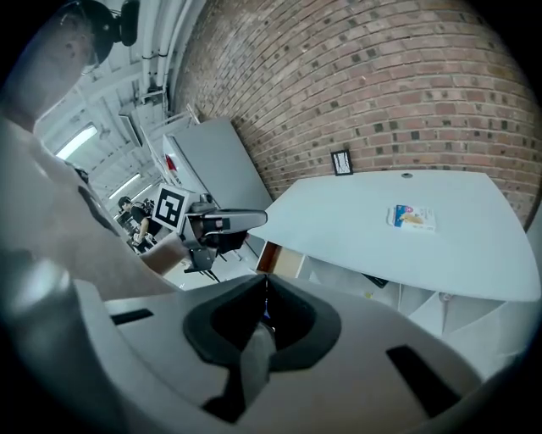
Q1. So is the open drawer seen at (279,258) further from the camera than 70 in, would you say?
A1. no

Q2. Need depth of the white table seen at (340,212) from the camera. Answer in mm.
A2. Close to 495 mm.

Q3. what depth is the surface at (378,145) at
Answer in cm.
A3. 49.9 cm.

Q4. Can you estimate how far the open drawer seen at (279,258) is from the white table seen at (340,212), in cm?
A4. Close to 47.6 cm.

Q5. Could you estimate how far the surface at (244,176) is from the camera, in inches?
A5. Depth: 43.4 in.

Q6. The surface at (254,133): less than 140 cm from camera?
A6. yes

